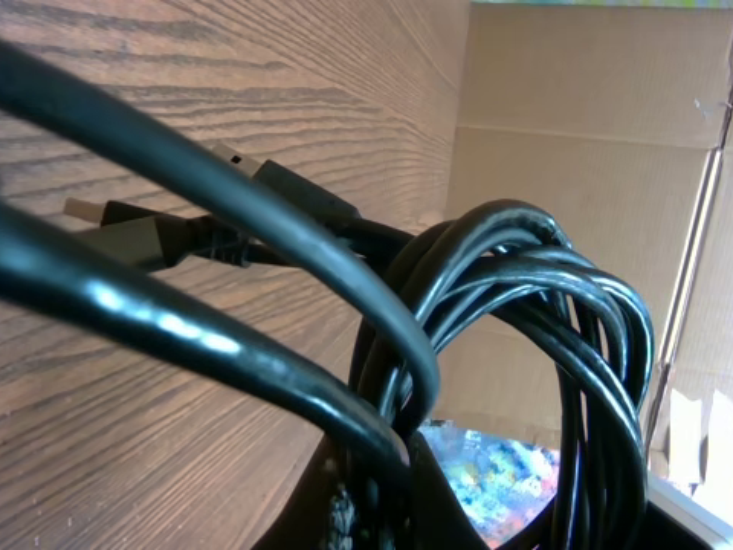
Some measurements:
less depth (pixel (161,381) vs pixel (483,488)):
pixel (161,381)
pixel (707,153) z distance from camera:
78.7 cm
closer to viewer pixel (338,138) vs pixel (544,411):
pixel (338,138)
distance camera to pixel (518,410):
98.4 cm
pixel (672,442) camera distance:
89.8 cm
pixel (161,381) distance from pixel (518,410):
88.9 cm
